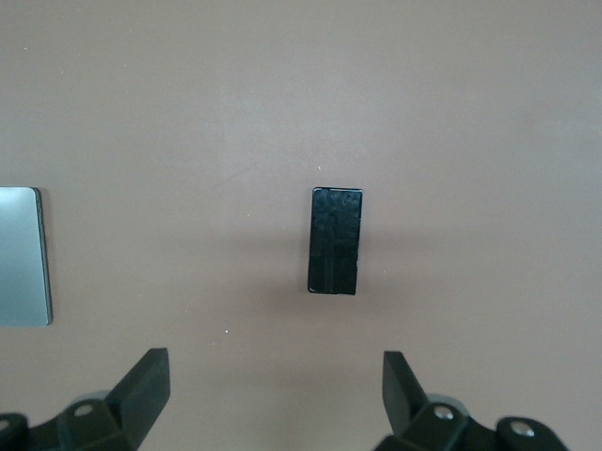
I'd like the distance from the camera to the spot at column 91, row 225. 53.4 cm.
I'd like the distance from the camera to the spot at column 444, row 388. 56.9 cm.
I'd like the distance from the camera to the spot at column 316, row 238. 53.0 cm.
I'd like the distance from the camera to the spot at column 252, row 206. 53.1 cm.
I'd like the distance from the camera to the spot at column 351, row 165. 52.3 cm.
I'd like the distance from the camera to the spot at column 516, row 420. 10.0 cm.
